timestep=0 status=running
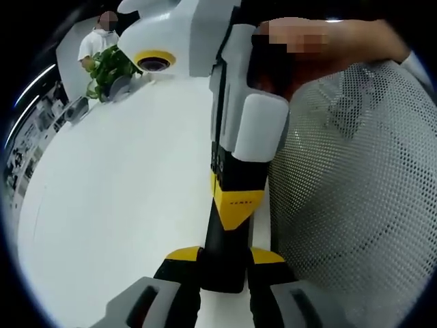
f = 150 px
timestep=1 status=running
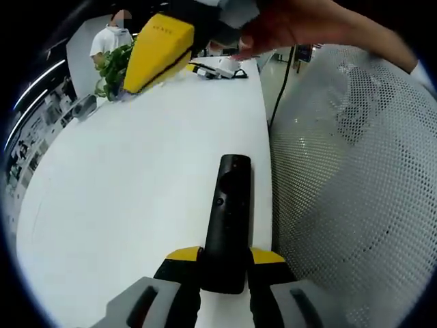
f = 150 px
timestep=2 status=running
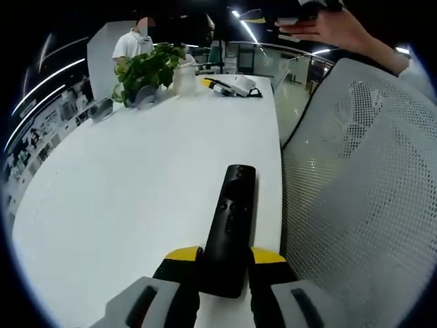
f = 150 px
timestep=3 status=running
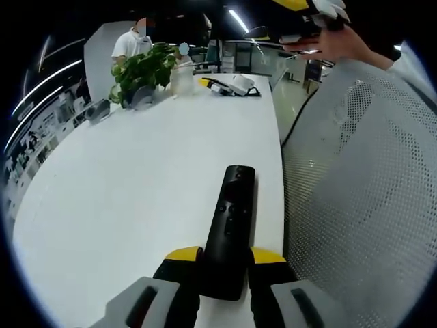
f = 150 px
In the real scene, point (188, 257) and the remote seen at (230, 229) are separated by 4.0 cm, point to point.
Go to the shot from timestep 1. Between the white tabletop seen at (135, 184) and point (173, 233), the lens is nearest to point (173, 233).
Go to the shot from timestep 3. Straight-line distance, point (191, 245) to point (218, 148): 15.5 cm.
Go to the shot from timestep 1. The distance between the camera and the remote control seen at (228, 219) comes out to 11.4 cm.
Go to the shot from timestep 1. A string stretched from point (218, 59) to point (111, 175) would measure 101.8 cm.
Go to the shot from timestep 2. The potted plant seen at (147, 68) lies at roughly 41.4 cm from the camera.
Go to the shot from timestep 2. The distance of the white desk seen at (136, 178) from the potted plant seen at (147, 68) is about 53.8 cm.
